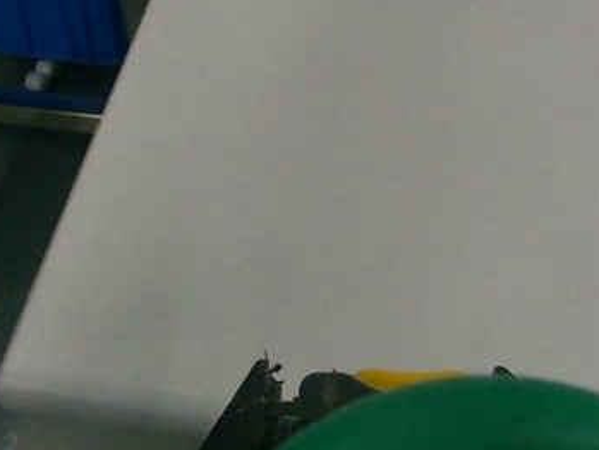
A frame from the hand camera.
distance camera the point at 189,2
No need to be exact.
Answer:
Approx. 37 centimeters
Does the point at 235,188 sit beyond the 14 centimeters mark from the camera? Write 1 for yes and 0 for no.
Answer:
1
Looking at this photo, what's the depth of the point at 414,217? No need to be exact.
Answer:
Approx. 29 centimeters
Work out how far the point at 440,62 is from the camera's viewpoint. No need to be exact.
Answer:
Approx. 35 centimeters
